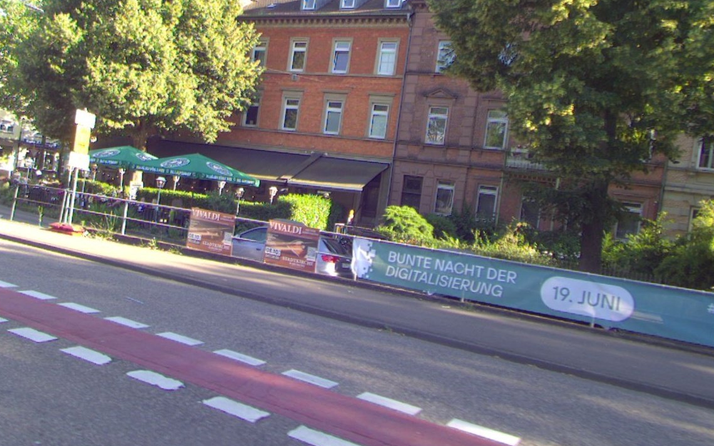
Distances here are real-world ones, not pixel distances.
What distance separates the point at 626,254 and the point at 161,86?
22.0 metres

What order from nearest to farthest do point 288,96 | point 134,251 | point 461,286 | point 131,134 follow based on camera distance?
point 461,286
point 134,251
point 131,134
point 288,96

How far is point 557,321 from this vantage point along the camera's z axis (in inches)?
489

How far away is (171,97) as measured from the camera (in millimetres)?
30010

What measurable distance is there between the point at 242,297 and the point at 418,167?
81.4 feet

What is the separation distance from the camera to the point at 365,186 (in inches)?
1399

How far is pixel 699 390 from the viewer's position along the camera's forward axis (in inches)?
294

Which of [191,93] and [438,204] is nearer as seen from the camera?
[191,93]

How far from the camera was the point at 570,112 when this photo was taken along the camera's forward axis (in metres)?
13.0

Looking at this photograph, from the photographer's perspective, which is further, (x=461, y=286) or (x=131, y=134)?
(x=131, y=134)

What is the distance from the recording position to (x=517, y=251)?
25.7 m

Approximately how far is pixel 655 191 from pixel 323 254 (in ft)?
73.7

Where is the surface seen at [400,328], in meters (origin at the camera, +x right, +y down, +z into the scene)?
(0.55, 1.36, 8.58)

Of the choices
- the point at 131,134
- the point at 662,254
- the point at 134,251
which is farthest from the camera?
the point at 131,134

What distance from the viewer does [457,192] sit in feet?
107

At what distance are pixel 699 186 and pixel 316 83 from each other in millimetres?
19507

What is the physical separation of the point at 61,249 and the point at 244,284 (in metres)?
3.99

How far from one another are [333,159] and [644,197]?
1535 cm

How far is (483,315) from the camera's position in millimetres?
10427

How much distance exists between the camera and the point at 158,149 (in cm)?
3862

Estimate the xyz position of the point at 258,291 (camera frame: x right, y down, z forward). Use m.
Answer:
(-1.58, 1.05, 9.71)

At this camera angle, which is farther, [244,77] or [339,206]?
[244,77]

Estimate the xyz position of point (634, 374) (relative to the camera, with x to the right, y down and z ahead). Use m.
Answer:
(3.21, 1.70, 7.82)
